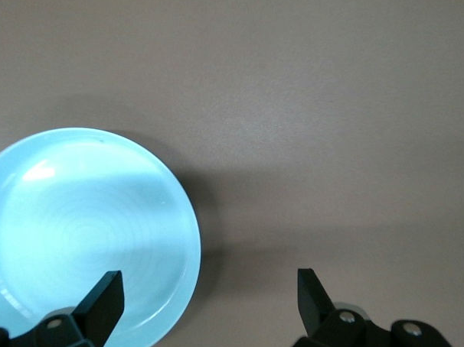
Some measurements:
Measured left/right from the fingertips, the plate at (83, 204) sits 0.109m left.
Relative to where the jaws point in the wrist view, the plate is 0.020m up.
The approach depth from the fingertips to the plate is about 0.082m.
